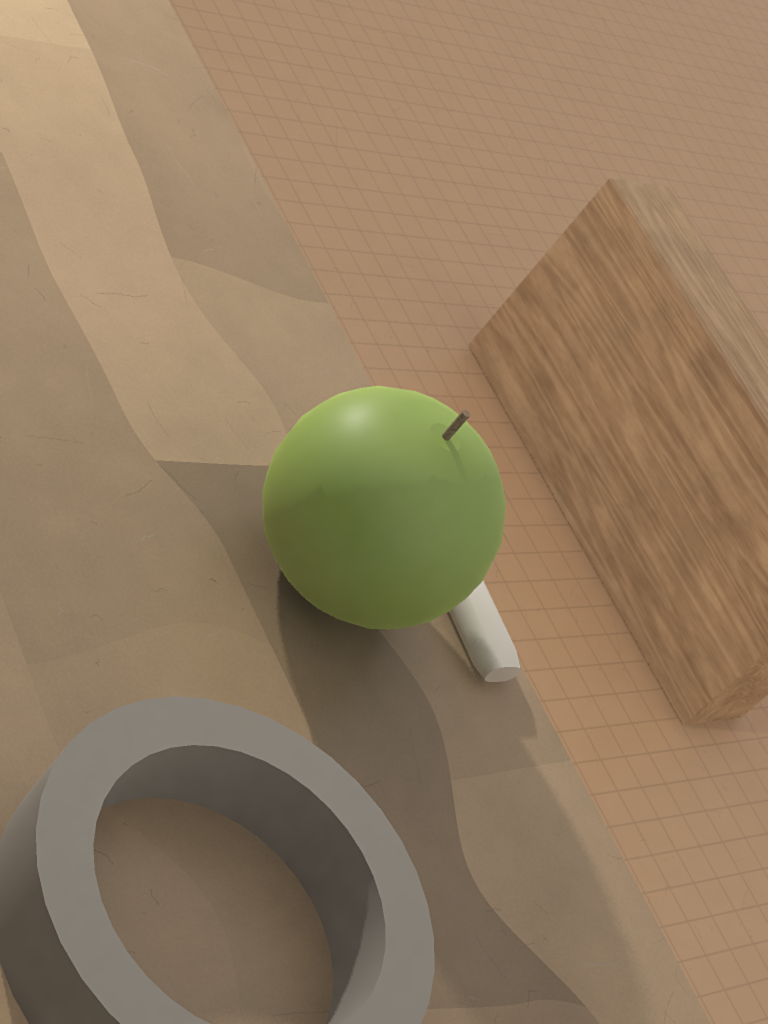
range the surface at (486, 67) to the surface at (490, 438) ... 78.5 cm
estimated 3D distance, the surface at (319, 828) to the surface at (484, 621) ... 11.8 cm
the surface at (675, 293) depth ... 209.9 cm
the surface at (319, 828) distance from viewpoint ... 49.3 cm
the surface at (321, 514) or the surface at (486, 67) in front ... The surface at (321, 514)
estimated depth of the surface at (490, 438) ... 224.0 cm
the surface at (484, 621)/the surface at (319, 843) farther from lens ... The surface at (484, 621)
